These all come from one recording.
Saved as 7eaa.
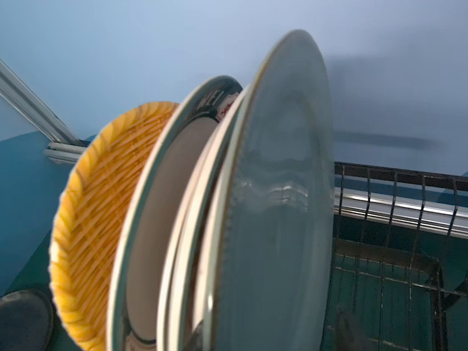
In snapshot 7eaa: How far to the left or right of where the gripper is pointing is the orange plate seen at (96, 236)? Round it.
left by 4in

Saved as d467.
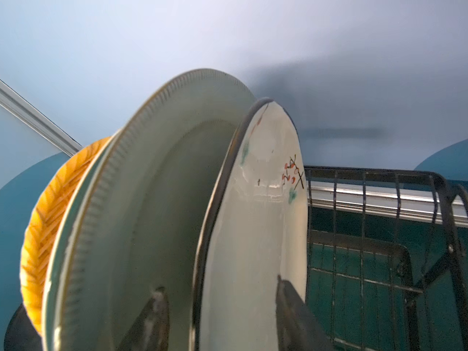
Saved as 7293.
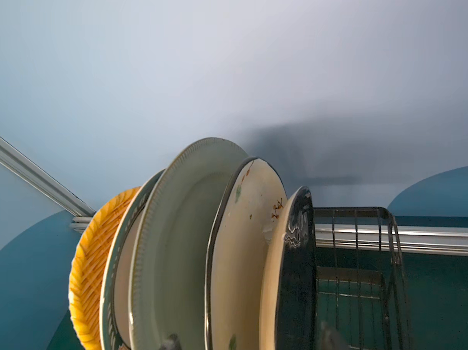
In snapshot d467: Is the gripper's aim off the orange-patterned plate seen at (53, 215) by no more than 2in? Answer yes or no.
no

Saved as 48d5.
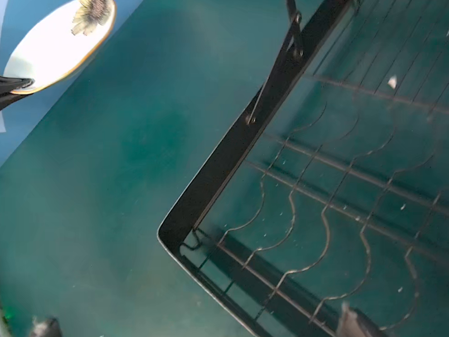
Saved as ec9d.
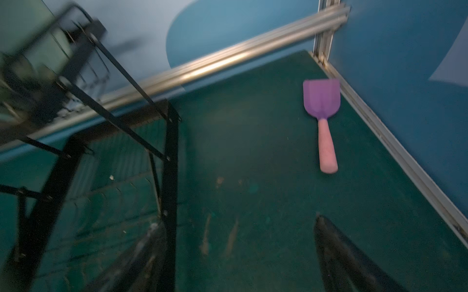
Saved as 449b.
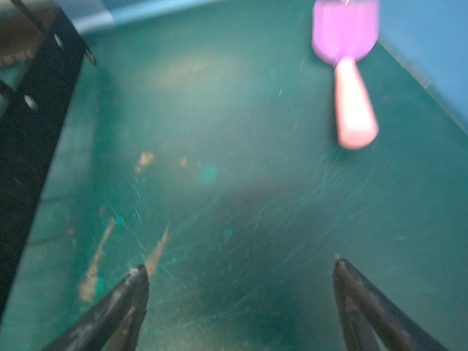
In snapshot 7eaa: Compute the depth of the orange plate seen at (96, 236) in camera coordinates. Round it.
6in

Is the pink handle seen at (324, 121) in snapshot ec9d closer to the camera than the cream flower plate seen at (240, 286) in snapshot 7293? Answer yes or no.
no

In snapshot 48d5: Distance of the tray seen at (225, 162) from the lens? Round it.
13in

